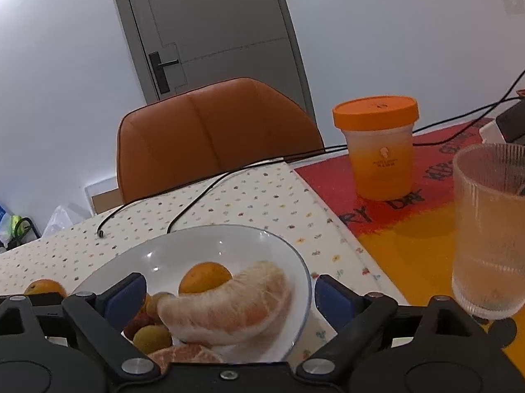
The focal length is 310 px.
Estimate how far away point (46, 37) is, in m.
1.345
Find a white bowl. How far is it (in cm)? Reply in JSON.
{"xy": [163, 258], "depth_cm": 29.0}
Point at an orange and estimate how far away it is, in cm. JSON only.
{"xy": [205, 276], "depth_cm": 22.2}
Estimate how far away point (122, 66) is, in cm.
149.3
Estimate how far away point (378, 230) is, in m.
0.282
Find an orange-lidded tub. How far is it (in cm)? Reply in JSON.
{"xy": [377, 125], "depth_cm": 28.1}
